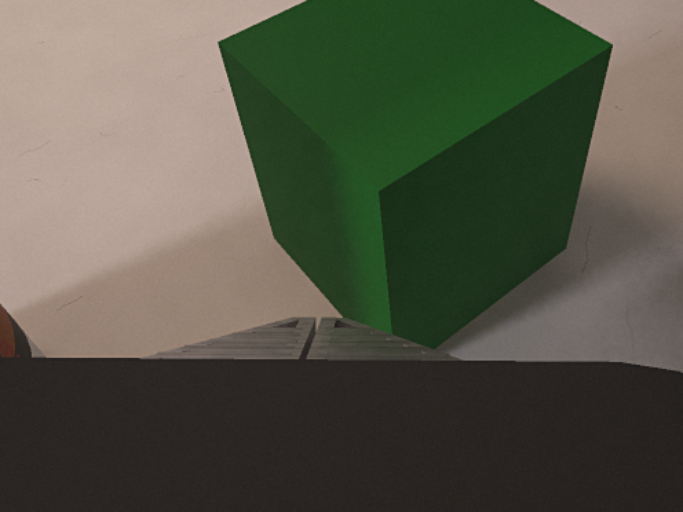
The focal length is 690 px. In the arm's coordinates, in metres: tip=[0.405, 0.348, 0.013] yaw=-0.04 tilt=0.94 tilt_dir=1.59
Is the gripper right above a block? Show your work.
Block: pixel (417, 138)
Going straight down, the gripper lands at: (343, 435)
Gap right in the image ≈ 0.018 m
Gap up in the image ≈ 0.025 m
Image right, in the arm's axes = (cos(yaw), sin(yaw)) = (cos(-0.04), sin(-0.04)) = (0.999, -0.040)
Image up, in the arm's axes = (-sin(yaw), cos(yaw)) = (0.040, 0.999)
Move = gap right × image right + gap up × image up = 0.018 × (0.999, -0.040) + 0.025 × (0.040, 0.999) = (0.019, 0.024) m
Target = tip + move = (0.405, 0.348) + (0.019, 0.024) = (0.424, 0.372) m
Length of the move = √(0.019² + 0.024²) = 0.031 m
Lined up (within 0.02 m)? 0.031 ≥ 0.02, so no
